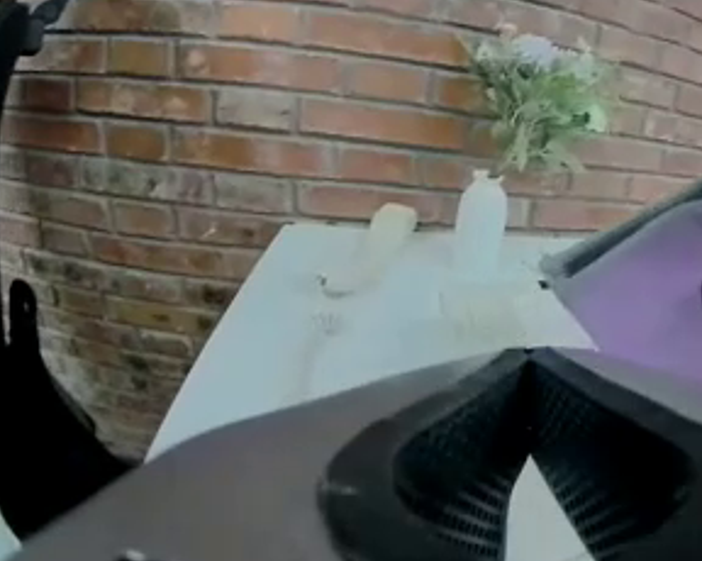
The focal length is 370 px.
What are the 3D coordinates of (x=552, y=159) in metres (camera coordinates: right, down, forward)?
(0.235, -0.140, 0.380)

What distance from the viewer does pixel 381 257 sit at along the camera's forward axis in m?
0.471

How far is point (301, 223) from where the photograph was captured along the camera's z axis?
0.581 meters

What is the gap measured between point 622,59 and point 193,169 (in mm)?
681

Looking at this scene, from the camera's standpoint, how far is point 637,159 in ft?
1.515

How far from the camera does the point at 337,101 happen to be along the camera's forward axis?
1.589ft

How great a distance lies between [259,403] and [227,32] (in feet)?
1.477

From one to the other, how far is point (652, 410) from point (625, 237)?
10.8 cm

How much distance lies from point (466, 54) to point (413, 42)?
0.253 ft

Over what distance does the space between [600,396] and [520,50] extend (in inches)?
15.43

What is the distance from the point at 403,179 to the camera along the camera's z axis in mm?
528

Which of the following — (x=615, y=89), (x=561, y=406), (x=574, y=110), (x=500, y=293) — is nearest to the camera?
(x=561, y=406)

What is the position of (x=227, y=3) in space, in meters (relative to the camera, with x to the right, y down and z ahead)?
(-0.199, -0.346, 0.439)

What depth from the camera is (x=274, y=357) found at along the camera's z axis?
1.128 feet

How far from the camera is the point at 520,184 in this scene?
1.677 ft

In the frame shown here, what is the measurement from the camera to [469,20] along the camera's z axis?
1.313 feet

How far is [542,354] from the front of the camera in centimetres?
10.5

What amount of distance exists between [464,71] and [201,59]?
370mm

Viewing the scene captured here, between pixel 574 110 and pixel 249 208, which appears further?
pixel 249 208

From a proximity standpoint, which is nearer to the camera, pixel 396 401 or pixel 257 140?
pixel 396 401

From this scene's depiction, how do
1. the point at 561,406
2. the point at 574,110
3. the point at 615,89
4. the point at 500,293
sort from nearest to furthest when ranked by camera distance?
the point at 561,406
the point at 500,293
the point at 574,110
the point at 615,89

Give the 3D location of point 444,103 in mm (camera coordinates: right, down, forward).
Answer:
(117, -243, 464)

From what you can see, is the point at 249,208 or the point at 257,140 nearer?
the point at 257,140
